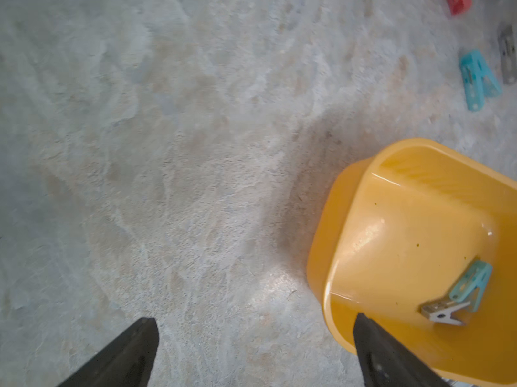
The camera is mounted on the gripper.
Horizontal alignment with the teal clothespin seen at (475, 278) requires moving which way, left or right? right
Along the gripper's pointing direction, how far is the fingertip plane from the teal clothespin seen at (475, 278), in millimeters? 115 mm
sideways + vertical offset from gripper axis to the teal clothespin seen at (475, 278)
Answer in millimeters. 241 mm to the right; 90 mm down
